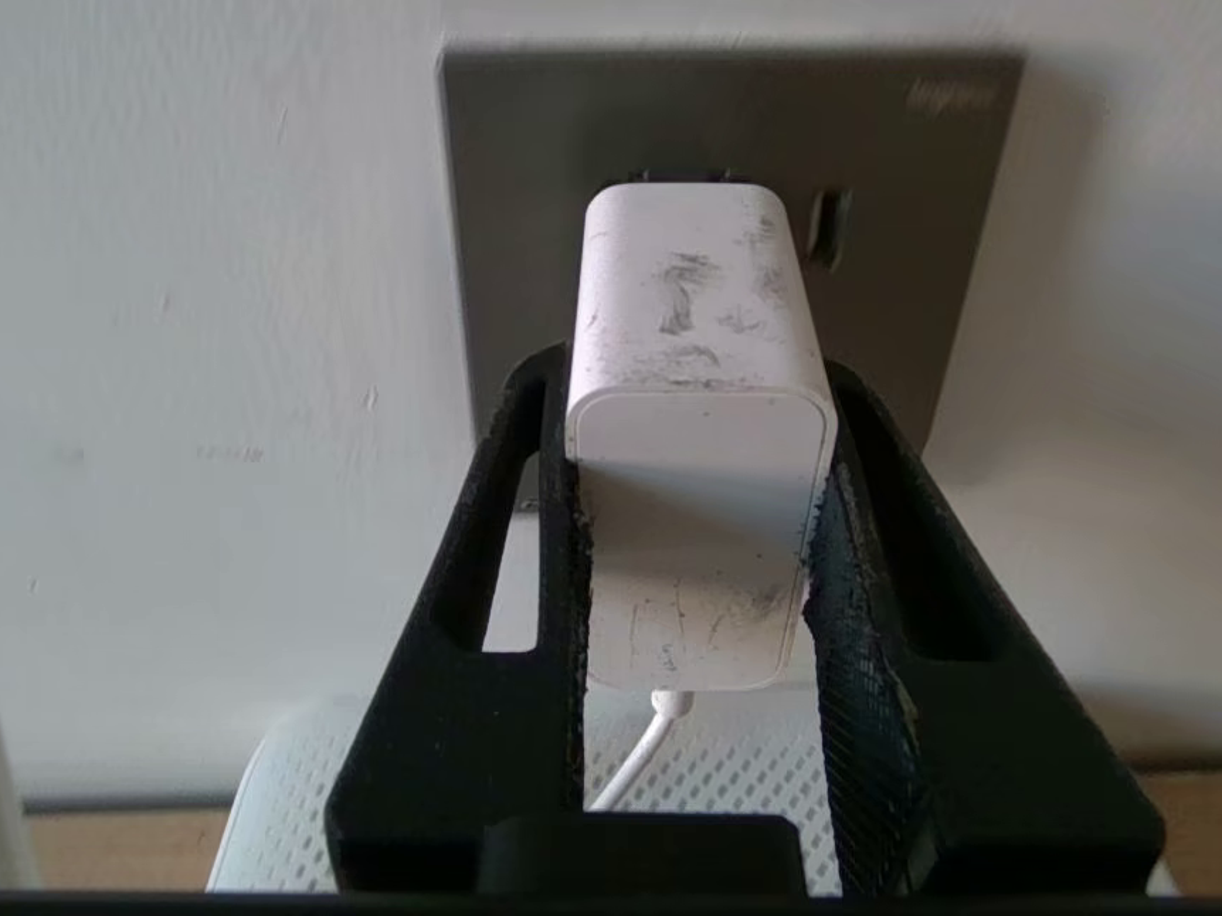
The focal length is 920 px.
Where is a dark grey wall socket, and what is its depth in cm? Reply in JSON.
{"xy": [944, 237], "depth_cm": 15.8}
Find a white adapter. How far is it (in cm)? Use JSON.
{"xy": [699, 462], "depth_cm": 10.3}
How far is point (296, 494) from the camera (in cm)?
20.2
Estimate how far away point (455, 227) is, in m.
0.15
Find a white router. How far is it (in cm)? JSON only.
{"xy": [292, 803], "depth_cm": 21.6}
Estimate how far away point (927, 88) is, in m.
0.14
